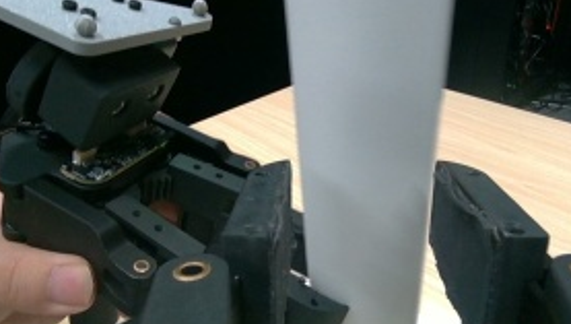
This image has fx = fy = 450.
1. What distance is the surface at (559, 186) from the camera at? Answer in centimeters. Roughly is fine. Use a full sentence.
Seen from the camera, the surface at (559, 186) lies at a depth of 41 centimeters.
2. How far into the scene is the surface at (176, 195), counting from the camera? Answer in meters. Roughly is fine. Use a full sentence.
Seen from the camera, the surface at (176, 195) lies at a depth of 0.19 meters.
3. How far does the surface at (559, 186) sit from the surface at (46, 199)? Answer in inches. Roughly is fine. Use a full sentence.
The real-world distance between the surface at (46, 199) and the surface at (559, 186) is approximately 17 inches.
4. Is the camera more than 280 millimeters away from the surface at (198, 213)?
no
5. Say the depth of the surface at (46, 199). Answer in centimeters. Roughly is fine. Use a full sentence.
The camera sees the surface at (46, 199) at a depth of 15 centimeters.
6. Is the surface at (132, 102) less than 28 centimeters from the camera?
yes
